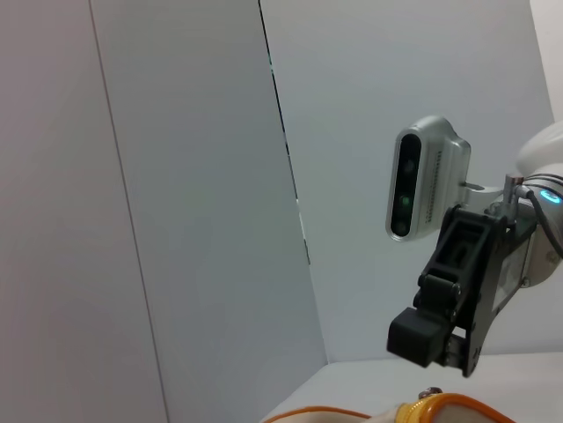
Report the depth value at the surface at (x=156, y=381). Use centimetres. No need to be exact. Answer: 57 cm
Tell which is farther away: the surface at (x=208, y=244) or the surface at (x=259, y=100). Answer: the surface at (x=259, y=100)
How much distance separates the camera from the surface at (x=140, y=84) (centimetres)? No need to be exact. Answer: 63 cm
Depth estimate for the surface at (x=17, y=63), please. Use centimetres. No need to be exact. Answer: 49 cm
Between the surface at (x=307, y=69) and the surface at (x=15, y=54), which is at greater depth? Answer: the surface at (x=307, y=69)
